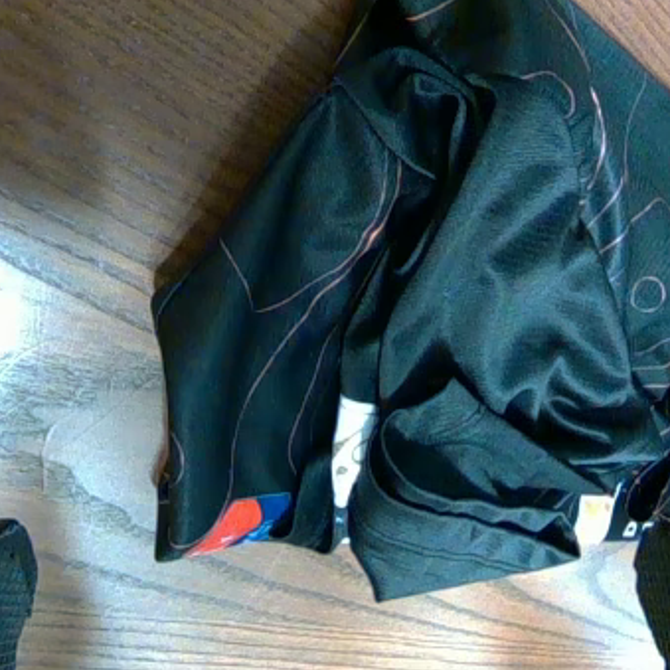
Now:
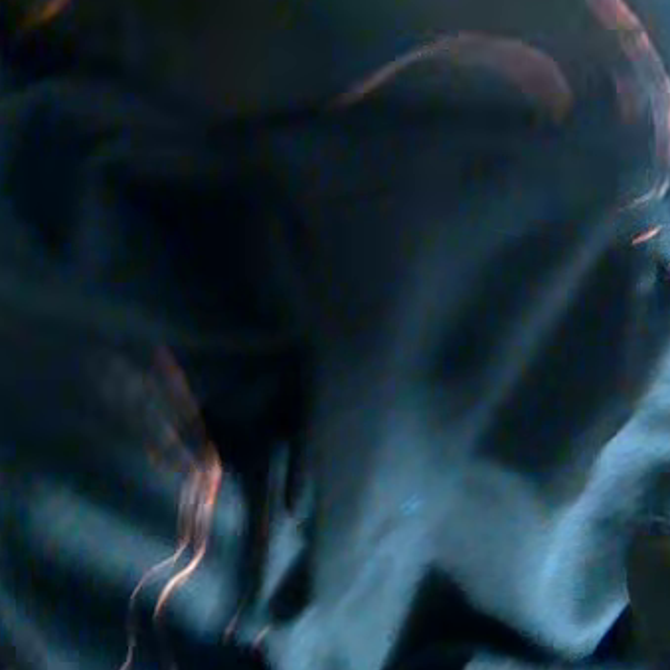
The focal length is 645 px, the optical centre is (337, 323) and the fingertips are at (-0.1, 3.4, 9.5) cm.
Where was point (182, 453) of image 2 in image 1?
[379, 209]
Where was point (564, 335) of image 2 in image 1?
[537, 229]
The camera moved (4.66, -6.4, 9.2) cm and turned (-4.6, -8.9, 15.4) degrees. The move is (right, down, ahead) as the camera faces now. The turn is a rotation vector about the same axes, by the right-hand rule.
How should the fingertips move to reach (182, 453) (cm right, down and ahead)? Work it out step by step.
In image 1: (379, 209)
Lens distortion: small
Without the rotation = (379, 209) rotated by (4.6, 8.9, -15.4) degrees = (442, 131)
Disparity in y = 131 − 453 = -322 px
Pixels from centre = 131 − 323 = -192 px
Depth = (focal length × move down − pixels from centre × move ahead) / disparity = (645 × (-6.4) − (-192) × 9.2) / (-322) = (-4128 − (-1766.4)) / (-322) = -2361.6 / (-322) = 7.3 cm
Right of the camera = (x − centre x) × depth / focal length = (182 − 337) × 7.3 / 645 = -1.8 cm
Down from the camera = (y − centre y) × depth / focal length = (453 − 323) × 7.3 / 645 = 1.5 cm
Offset = (right, down, depth) − fingertips = (-1.8, 1.5, 7.3) − (-0.1, 3.4, 9.5) = (-1.7, -1.9, -2.2) cm
Between the fingers? no
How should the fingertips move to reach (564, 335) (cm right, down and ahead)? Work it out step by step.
In image 1: (537, 229)
Lens distortion: small
Without the rotation = (537, 229) rotated by (4.6, 8.9, -15.4) degrees = (614, 100)
Disparity in y = 100 − 335 = -235 px
Pixels from centre = 100 − 323 = -223 px
Depth = (focal length × move down − pixels from centre × move ahead) / disparity = (645 × (-6.4) − (-223) × 9.2) / (-235) = (-4128 − (-2051.6)) / (-235) = -2076.4 / (-235) = 8.8 cm
Right of the camera = (x − centre x) × depth / focal length = (564 − 337) × 8.8 / 645 = 3.1 cm
Down from the camera = (y − centre y) × depth / focal length = (335 − 323) × 8.8 / 645 = 0.2 cm
Offset = (right, down, depth) − fingertips = (3.1, 0.2, 8.8) − (-0.1, 3.4, 9.5) = (3.2, -3.2, -0.7) cm
Between the fingers? no
